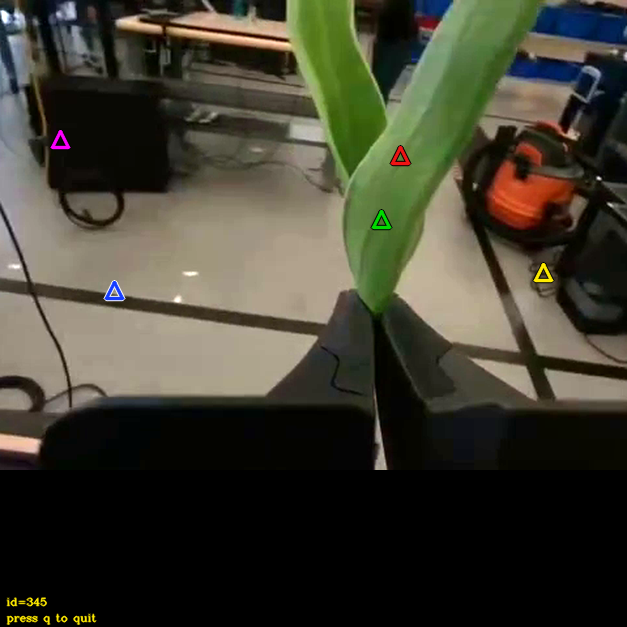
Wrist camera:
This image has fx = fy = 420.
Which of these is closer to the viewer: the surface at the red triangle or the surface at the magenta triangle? the surface at the red triangle
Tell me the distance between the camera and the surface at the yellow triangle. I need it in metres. 2.19 m
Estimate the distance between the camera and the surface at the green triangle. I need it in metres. 0.10 m
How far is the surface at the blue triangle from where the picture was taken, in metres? 1.78 m
